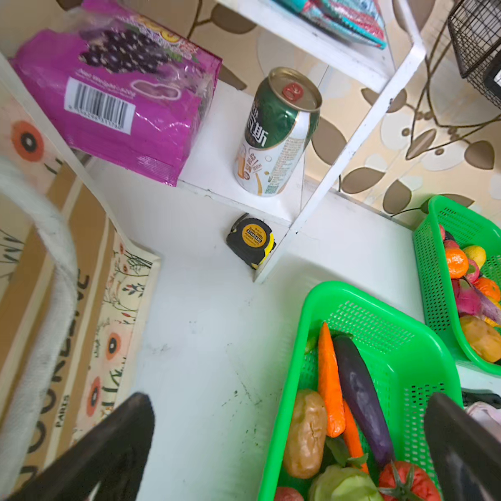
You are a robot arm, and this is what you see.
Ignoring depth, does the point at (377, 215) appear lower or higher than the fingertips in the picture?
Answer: higher
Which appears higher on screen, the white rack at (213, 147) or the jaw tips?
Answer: the white rack at (213, 147)
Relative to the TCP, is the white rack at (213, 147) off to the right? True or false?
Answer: false
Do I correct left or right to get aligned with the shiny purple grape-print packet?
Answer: left
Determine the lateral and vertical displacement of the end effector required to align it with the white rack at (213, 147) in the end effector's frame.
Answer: left 0.090 m; up 0.040 m
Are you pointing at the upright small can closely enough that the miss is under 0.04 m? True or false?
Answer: false
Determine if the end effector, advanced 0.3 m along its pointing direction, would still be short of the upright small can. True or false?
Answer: false
